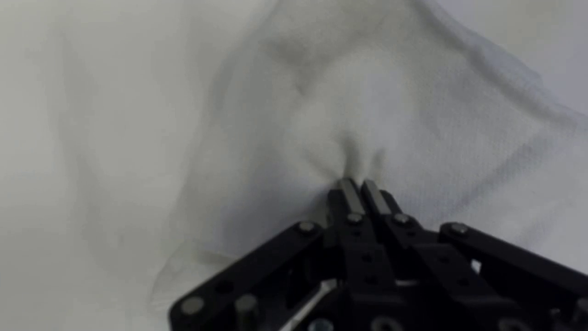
Seen from the camera, the point at [20, 218] lies at a depth of 0.19 m.
In this photo, of the point at [54, 17] and the point at [347, 281], the more distant one is the point at [54, 17].
Relative to the camera, the point at [185, 280] sits at a depth of 0.20 m.
The point at [67, 17] lies at roughly 0.17 m from the camera.
The z-distance from the camera to the point at [168, 278] is 0.20 m.
